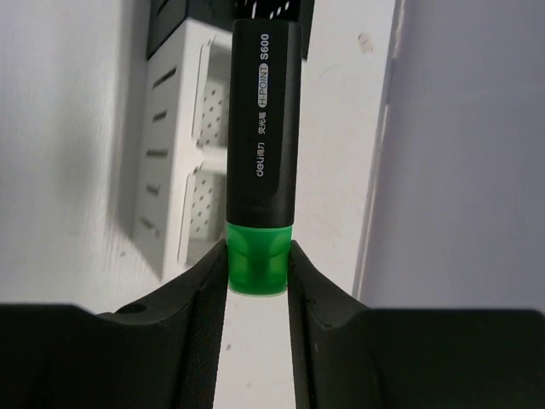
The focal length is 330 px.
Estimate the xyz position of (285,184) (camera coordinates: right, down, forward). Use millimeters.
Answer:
(5, -9, 126)

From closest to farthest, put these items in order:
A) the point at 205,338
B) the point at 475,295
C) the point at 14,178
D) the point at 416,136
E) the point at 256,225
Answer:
the point at 205,338
the point at 256,225
the point at 14,178
the point at 475,295
the point at 416,136

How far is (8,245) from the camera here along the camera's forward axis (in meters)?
0.30

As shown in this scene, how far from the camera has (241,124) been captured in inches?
4.67

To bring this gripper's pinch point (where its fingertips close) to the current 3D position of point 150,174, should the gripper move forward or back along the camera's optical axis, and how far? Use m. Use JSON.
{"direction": "forward", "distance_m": 0.149}

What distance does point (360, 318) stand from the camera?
40 millimetres

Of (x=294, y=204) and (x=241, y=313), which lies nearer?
(x=294, y=204)

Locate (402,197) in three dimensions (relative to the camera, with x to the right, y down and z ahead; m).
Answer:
(0.206, -0.020, 0.530)

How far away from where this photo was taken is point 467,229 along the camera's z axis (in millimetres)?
441

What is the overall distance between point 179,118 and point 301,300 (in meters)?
0.19

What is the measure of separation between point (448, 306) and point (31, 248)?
500 mm

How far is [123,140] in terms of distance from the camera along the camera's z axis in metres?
0.33

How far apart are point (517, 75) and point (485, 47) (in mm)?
61

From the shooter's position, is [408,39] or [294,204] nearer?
[294,204]

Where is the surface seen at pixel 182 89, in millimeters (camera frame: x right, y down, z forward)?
(-64, -85, 235)

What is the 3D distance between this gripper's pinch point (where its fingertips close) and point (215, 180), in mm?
139

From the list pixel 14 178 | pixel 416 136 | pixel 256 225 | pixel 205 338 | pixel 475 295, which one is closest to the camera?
pixel 205 338

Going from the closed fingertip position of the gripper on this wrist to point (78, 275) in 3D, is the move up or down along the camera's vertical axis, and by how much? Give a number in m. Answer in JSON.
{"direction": "down", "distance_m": 0.049}

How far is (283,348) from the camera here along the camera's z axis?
48.6 cm

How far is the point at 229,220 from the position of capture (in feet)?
0.43

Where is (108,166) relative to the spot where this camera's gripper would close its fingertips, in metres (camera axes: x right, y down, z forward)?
(-0.157, -0.060, 0.181)

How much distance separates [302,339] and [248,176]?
65 mm

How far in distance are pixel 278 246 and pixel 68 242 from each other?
10.90 inches

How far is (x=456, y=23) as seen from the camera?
46.6 centimetres

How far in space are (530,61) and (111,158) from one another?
0.48 meters

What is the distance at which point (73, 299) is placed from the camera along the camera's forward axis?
0.33 meters

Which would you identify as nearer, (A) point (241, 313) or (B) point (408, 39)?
(A) point (241, 313)
